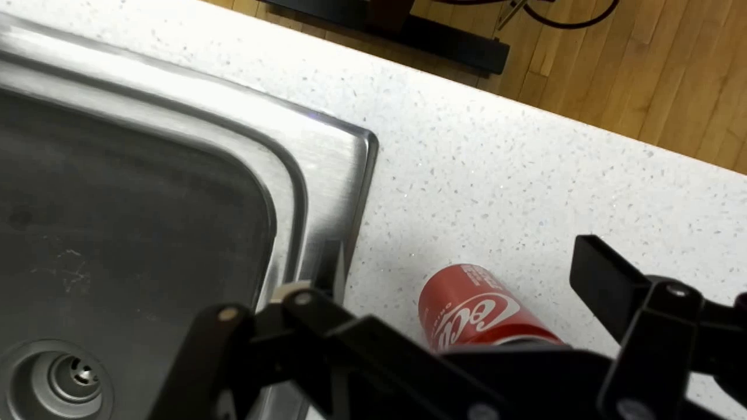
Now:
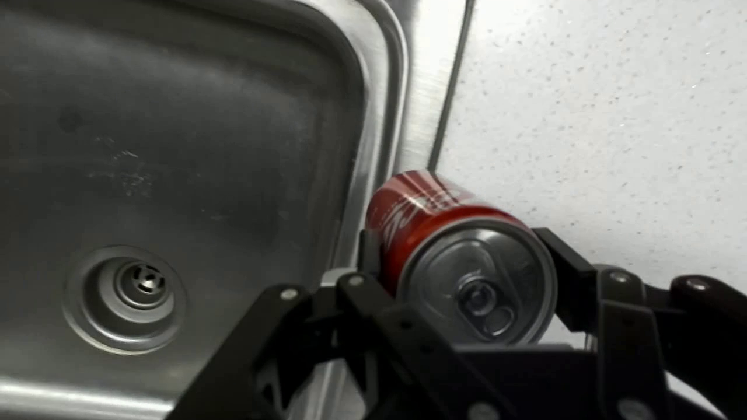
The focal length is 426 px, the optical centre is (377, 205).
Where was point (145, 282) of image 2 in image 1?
[82, 373]
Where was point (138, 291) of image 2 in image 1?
[73, 382]
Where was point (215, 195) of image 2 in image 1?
[152, 296]
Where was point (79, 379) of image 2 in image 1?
out of view
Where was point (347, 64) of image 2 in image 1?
[261, 198]
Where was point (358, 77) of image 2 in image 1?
[267, 213]
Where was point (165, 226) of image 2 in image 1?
[100, 323]
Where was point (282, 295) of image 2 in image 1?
on the gripper
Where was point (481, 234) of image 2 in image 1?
out of view
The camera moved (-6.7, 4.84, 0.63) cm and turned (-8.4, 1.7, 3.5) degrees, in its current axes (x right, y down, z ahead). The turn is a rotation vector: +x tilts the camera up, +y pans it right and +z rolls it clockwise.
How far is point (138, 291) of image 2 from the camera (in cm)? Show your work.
Match in image 1: (73, 382)
Lens distortion: small
With the camera's turn undone = (73, 382) rotated by (8.4, -1.7, -3.5) degrees = (79, 333)
Disparity in x = 79 - 138 = -59 px
Pixels from centre = 79 - 377 = -298 px
Depth = (focal length × move right - pixels from centre × move ahead) / disparity = (426 × (-6.7) - (-298) × 0.63) / (-59) = (-2854.2 - (-187.74)) / (-59) = -2666.46 / (-59) = 45.2 cm
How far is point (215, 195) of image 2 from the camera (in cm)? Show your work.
Match in image 1: (152, 296)
Lens distortion: small
With the camera's turn undone = (152, 296) rotated by (8.4, -1.7, -3.5) degrees = (145, 247)
Disparity in x = 145 - 215 = -70 px
Pixels from centre = 145 - 377 = -232 px
Depth = (focal length × move right - pixels from centre × move ahead) / disparity = (426 × (-6.7) - (-232) × 0.63) / (-70) = (-2854.2 - (-146.16)) / (-70) = -2708.04 / (-70) = 38.7 cm
